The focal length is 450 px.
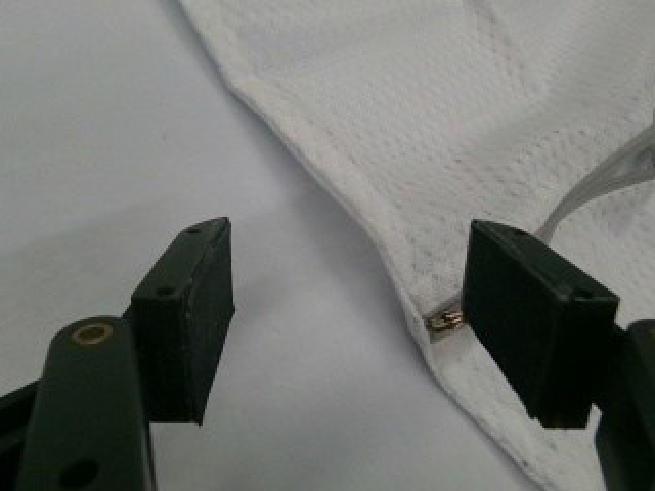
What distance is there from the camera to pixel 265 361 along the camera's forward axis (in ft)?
0.434

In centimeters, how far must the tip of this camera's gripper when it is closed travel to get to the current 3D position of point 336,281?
3.6

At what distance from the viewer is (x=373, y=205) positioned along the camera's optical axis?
14.0 cm

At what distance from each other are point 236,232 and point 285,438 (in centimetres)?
6.4

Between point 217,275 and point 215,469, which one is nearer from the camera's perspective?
point 217,275

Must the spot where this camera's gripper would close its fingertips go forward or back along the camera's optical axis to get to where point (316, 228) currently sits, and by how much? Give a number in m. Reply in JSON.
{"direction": "forward", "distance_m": 0.039}

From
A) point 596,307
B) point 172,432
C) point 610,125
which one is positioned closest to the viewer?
point 596,307

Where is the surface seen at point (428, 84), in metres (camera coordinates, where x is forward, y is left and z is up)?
(0.193, -0.043, 0.069)

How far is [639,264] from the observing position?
20.1cm

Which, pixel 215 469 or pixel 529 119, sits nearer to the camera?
pixel 215 469

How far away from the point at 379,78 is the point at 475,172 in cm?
5.5

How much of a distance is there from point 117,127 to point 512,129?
0.157 metres

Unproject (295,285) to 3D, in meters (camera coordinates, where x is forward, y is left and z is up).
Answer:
(0.143, 0.010, -0.013)

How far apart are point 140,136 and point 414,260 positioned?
3.81 inches

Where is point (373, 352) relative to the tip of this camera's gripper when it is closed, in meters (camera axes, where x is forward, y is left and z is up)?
(0.031, -0.011, -0.027)

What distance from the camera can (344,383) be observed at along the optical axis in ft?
0.454

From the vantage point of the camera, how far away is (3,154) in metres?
0.125

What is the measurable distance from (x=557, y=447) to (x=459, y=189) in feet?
0.313

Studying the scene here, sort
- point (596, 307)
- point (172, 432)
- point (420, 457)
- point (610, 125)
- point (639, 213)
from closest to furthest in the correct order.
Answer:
1. point (596, 307)
2. point (172, 432)
3. point (420, 457)
4. point (610, 125)
5. point (639, 213)

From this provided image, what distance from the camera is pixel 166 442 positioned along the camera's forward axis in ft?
0.381

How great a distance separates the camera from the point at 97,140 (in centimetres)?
13.6

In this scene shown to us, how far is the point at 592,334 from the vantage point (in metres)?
0.074

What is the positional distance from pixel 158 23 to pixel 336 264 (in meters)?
0.109

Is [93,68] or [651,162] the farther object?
[651,162]

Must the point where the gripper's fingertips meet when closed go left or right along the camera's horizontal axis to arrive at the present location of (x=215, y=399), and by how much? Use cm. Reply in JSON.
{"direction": "left", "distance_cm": 3.5}

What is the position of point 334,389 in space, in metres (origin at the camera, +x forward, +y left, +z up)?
(0.137, -0.002, -0.044)

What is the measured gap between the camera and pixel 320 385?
0.136m
